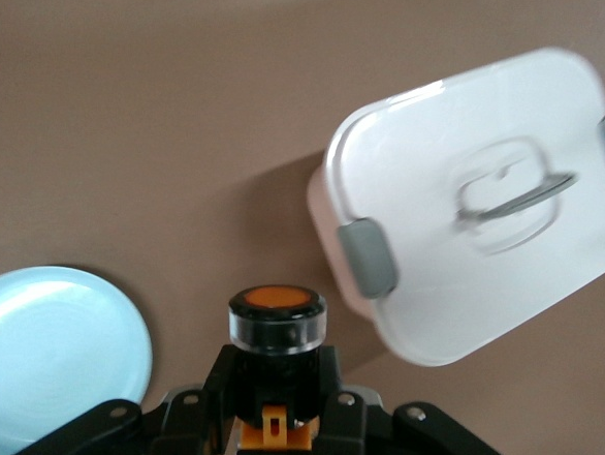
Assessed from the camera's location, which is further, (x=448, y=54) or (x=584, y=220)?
(x=448, y=54)

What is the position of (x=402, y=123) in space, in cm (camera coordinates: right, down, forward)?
(8.5, -8.8, 34.1)

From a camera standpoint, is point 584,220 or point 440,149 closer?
point 440,149

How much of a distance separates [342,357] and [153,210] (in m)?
0.274

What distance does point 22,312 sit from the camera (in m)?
0.378

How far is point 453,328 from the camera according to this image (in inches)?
13.64

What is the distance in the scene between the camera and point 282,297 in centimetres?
14.6

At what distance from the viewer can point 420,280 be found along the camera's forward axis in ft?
1.112

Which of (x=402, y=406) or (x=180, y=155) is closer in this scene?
(x=402, y=406)

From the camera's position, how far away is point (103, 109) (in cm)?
41.5

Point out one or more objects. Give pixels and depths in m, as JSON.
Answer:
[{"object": "box", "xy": [475, 207], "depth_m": 0.360}, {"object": "switch", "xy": [277, 325], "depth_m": 0.129}, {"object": "plate", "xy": [41, 356], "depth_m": 0.381}]

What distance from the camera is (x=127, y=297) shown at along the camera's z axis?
408 millimetres

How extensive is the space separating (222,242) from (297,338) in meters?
0.325

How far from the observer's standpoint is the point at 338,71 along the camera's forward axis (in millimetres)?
495

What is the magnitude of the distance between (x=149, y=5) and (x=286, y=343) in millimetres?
443

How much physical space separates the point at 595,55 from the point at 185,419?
31.08 inches

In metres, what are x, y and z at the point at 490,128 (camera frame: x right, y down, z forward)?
(0.175, -0.092, 0.371)

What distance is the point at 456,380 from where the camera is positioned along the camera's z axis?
523 mm
